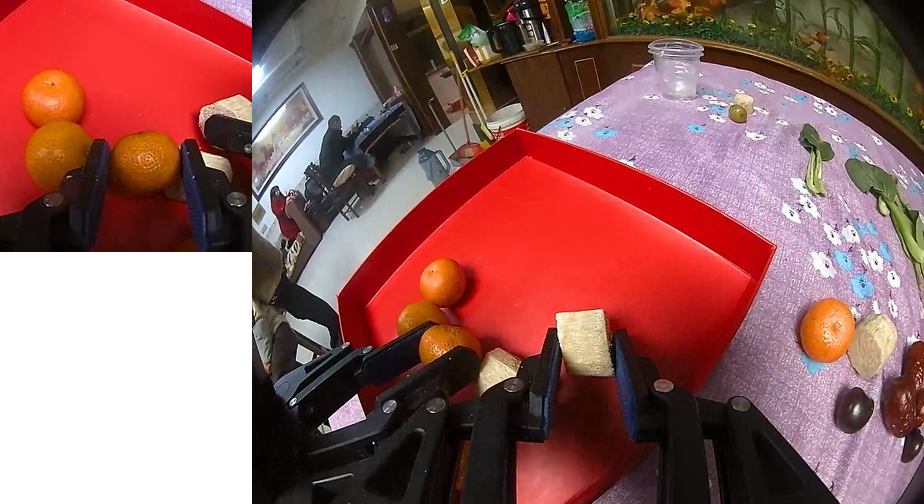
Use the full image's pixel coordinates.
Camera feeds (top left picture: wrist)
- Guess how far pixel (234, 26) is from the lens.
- About 20.9 cm
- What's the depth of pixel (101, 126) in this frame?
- About 16.0 cm
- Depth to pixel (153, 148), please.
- About 11.5 cm
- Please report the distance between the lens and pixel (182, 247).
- About 11.9 cm
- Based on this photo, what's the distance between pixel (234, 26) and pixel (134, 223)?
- About 17.7 cm
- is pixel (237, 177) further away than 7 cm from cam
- Yes
